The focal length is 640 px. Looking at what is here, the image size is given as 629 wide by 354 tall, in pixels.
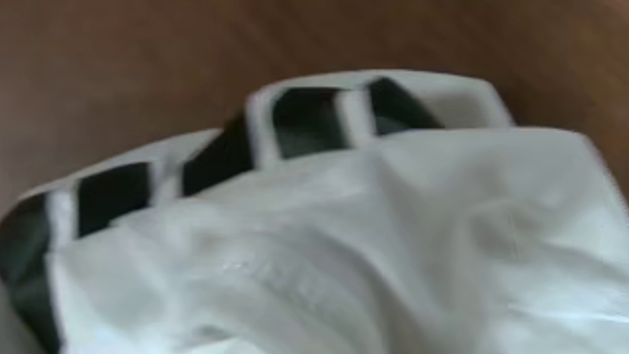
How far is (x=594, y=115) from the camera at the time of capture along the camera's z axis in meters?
0.206

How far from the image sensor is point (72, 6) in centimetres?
23.5

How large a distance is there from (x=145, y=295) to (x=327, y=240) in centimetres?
3.9

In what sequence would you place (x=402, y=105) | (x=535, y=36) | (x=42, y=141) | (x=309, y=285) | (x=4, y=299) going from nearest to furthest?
(x=309, y=285) < (x=402, y=105) < (x=4, y=299) < (x=535, y=36) < (x=42, y=141)

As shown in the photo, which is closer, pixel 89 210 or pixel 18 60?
pixel 89 210

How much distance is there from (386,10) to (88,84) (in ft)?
0.345

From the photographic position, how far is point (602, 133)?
8.06 inches

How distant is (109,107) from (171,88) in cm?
2.2

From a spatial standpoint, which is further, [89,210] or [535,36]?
[535,36]

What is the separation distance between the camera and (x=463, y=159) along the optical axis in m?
0.122

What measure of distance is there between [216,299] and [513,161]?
6.1 cm

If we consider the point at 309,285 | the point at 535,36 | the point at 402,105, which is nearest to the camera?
the point at 309,285

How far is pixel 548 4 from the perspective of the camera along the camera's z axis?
212 millimetres

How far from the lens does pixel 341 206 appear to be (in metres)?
0.117

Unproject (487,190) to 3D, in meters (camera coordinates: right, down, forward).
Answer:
(0.033, 0.003, 0.121)

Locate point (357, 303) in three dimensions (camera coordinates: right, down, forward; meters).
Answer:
(0.008, 0.022, 0.110)

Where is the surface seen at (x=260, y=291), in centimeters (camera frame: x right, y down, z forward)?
(-0.9, 2.0, 11.0)

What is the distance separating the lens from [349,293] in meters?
0.110

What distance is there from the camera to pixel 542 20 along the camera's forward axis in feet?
0.694

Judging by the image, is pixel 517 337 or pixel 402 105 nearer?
pixel 517 337

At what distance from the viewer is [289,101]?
17.8 centimetres
